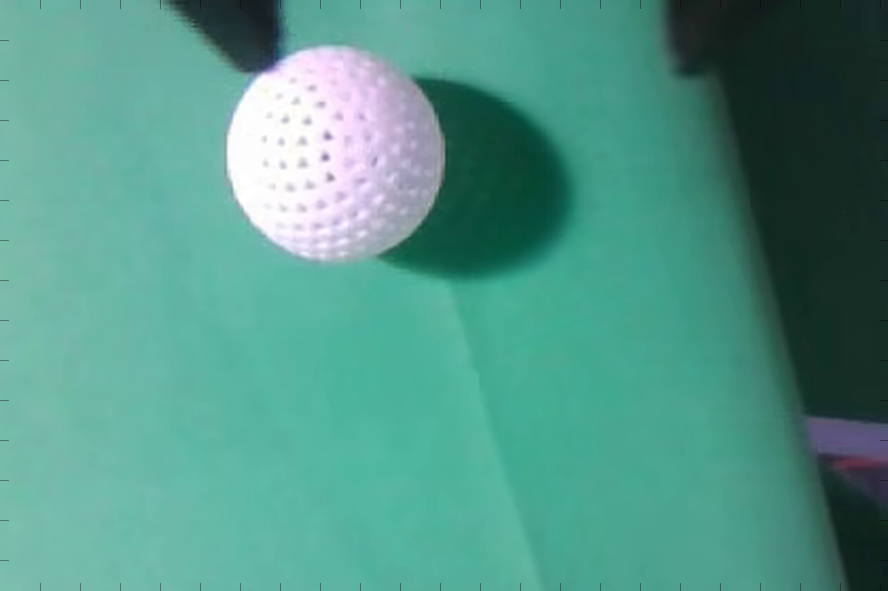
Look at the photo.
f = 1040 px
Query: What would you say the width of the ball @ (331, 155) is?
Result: The physical width of the ball @ (331, 155) comes out to 0.040 m.
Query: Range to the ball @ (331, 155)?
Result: From the lens, the ball @ (331, 155) is about 0.185 m away.
